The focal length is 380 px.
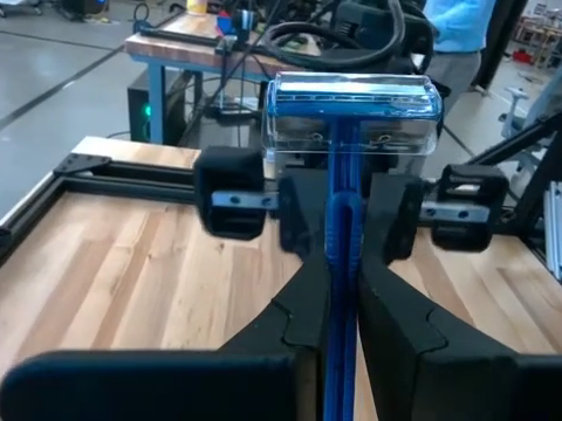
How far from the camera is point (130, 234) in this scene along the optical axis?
1.689 ft

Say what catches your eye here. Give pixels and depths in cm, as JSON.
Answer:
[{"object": "blue razor", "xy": [353, 111], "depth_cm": 9.2}]

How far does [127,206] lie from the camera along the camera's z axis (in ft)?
1.860

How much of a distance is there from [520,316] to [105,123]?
10.025ft

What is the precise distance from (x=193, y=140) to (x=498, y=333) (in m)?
2.181

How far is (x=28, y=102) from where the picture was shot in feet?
9.965

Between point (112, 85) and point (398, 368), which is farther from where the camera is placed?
point (112, 85)

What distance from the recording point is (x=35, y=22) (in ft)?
16.200

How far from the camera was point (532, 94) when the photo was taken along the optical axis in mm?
3270

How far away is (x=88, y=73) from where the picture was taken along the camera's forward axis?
12.653 ft

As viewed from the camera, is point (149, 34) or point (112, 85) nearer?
point (149, 34)

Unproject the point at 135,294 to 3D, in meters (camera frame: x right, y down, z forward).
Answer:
(-0.160, 0.093, 0.430)

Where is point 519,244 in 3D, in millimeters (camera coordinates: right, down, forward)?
(412, 60, 625)

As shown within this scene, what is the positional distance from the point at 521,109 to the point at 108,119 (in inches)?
133.76

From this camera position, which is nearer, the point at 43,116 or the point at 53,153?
the point at 53,153

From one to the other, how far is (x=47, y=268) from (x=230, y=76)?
1306mm

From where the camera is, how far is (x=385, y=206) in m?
0.212

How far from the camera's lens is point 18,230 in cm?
46.4
